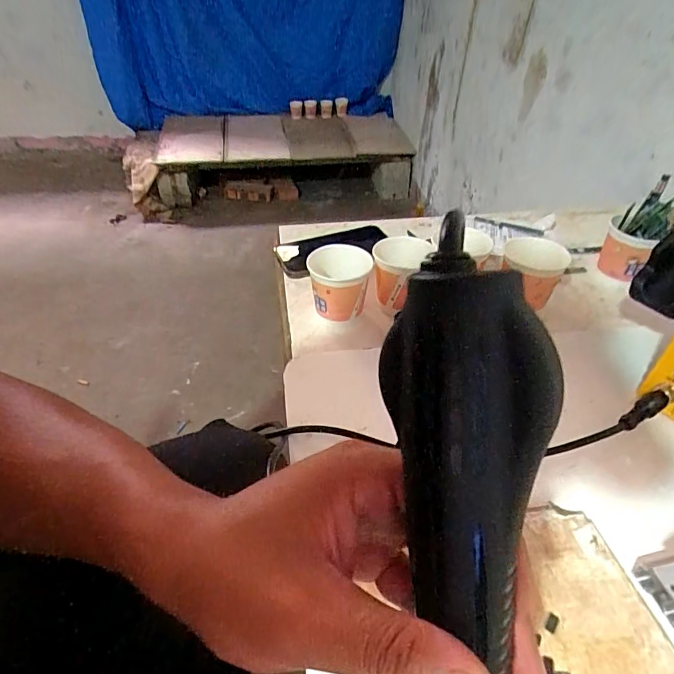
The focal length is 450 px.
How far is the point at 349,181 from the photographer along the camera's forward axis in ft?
7.686

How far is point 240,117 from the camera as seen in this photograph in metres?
2.400

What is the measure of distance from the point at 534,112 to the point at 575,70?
0.624 ft

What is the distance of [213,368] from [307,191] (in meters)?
1.159

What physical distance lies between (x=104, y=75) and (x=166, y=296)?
54.79 inches

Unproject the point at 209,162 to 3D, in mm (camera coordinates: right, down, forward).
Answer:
(-567, -777, 2018)

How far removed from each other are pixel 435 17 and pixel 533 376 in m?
2.116

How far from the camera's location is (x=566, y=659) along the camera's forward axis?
0.263 m

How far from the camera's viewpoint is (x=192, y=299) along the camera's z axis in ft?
5.289

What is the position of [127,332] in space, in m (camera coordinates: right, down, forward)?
(-0.734, -0.017, 1.594)

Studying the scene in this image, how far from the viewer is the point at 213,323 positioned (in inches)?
60.64

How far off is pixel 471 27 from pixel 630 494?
1765 millimetres

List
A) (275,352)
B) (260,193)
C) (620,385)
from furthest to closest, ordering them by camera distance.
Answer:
(260,193) → (275,352) → (620,385)

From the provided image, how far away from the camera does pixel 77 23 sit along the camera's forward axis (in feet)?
6.618

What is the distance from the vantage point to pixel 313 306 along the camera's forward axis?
1.770ft

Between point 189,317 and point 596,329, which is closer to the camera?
point 596,329

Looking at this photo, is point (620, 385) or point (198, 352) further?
point (198, 352)

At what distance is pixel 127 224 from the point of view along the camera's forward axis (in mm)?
2011

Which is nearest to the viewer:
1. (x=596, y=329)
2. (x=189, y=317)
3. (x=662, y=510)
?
(x=662, y=510)

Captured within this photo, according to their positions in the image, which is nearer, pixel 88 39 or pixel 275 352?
pixel 275 352

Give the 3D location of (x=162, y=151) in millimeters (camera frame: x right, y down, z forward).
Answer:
(-790, -837, 2054)

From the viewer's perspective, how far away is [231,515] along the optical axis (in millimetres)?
176

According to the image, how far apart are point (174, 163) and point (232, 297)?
898mm
